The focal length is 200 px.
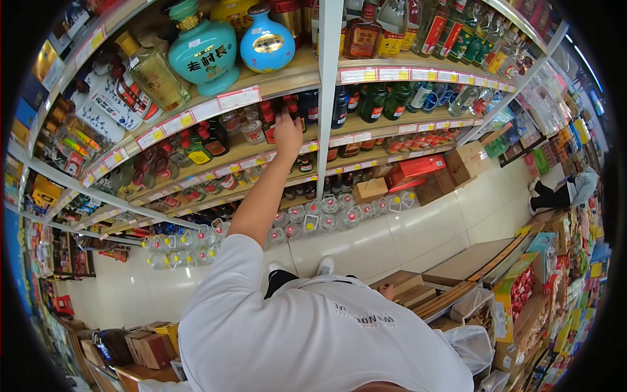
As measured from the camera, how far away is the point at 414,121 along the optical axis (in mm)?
685

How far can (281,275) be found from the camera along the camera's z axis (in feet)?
3.058

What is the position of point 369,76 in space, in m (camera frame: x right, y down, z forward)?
(0.131, -0.276, 0.387)

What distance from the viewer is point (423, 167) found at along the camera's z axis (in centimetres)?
108.4

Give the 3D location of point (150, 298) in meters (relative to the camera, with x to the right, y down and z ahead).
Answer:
(-1.728, 1.080, 1.409)

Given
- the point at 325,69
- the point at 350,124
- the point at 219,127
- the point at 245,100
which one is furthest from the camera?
the point at 350,124

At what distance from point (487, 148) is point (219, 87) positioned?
2687mm

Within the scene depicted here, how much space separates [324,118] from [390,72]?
0.706ft

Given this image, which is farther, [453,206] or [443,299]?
[453,206]

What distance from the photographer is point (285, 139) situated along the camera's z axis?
487 millimetres

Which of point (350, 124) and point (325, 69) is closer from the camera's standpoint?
point (325, 69)

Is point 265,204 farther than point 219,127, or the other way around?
point 219,127

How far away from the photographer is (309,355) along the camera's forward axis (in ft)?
0.523

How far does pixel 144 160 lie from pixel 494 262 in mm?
1785

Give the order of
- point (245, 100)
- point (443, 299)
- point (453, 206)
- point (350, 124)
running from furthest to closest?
point (453, 206), point (443, 299), point (350, 124), point (245, 100)

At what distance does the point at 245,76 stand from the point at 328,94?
19.6 cm

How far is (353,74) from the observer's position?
1.243 feet

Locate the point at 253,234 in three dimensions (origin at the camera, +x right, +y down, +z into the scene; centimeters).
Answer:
(-12.4, 7.9, 40.8)

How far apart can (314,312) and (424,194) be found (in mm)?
1568

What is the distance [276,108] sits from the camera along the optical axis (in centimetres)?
55.9

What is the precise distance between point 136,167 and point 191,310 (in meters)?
0.714

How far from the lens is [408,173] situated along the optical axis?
1068mm

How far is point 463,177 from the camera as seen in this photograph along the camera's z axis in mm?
994
